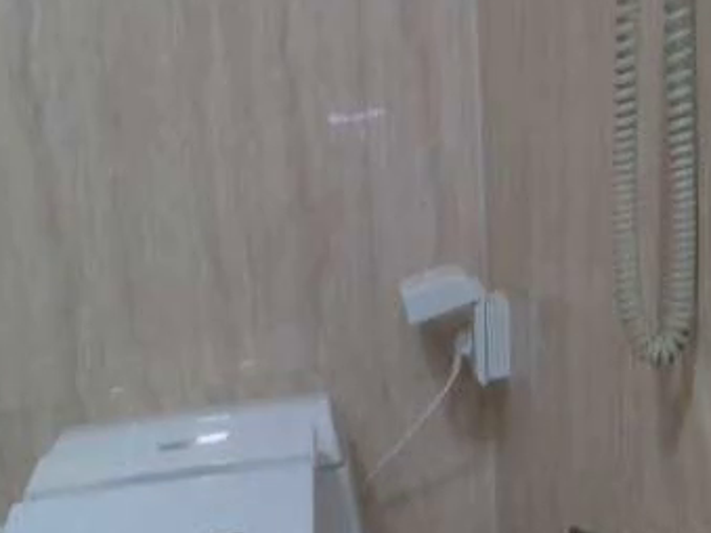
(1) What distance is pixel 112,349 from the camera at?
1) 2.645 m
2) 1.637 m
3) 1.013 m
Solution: 3)
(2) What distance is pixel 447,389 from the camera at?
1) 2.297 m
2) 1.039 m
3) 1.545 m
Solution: 2)
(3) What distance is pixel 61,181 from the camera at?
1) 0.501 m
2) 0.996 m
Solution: 2)
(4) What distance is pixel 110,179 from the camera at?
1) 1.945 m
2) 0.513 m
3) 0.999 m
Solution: 3)
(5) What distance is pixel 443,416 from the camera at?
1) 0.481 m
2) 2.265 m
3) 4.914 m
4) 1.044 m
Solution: 4)
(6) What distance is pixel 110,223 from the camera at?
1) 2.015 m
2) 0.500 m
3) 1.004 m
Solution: 3)
